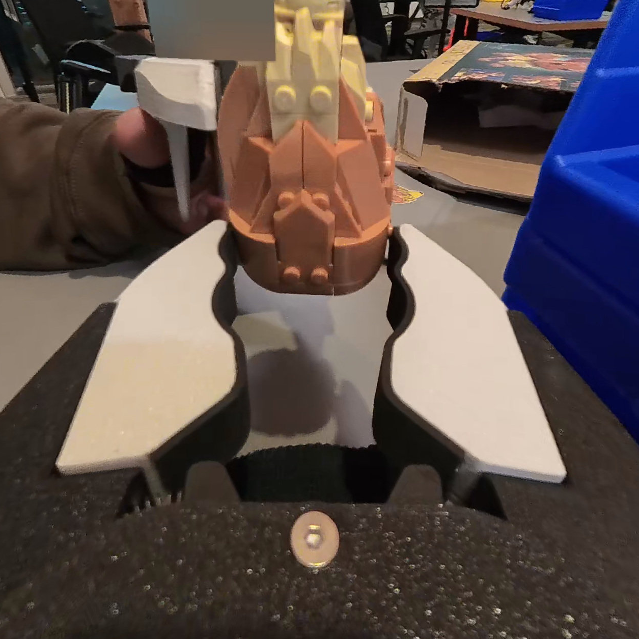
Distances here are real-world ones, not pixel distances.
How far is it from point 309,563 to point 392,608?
12 millimetres

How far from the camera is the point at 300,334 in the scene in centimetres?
25.3

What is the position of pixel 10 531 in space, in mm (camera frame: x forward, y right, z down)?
(58, -40, 26)

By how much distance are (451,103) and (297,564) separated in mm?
637

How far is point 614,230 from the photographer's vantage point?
11.7 centimetres

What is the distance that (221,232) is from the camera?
0.378ft

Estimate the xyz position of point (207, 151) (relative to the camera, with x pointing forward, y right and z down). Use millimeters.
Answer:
(204, -59, -91)

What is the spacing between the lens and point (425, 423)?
7.2 centimetres

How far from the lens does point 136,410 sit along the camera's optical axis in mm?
72

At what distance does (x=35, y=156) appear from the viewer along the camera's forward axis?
265 mm

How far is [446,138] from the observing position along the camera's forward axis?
18.51 inches

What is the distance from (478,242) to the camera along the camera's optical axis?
31.9cm

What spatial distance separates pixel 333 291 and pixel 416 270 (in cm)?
3.0

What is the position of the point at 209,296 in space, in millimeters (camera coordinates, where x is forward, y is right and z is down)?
(94, -25, -7)

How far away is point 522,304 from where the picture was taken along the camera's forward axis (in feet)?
0.570

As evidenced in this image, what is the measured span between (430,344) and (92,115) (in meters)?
0.270

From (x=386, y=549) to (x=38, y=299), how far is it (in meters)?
0.298
